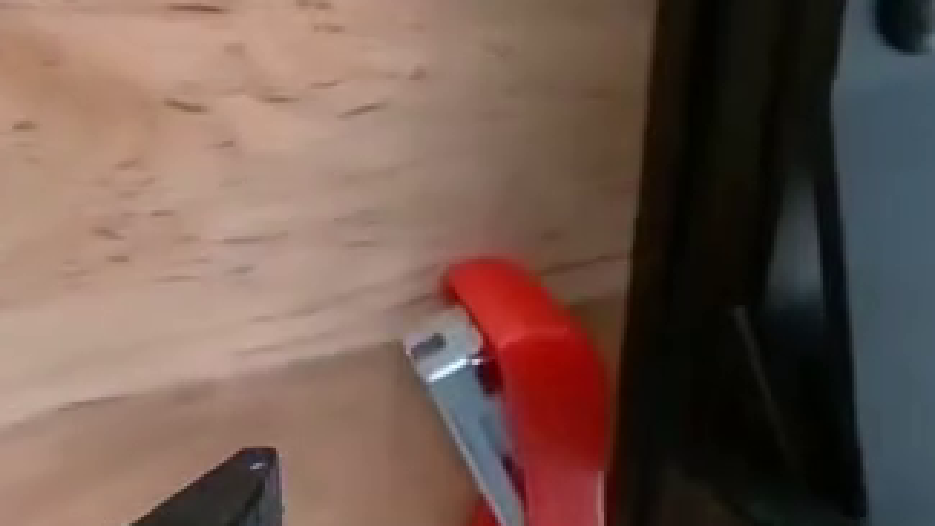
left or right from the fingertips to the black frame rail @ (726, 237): right
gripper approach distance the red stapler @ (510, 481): 0.009 m
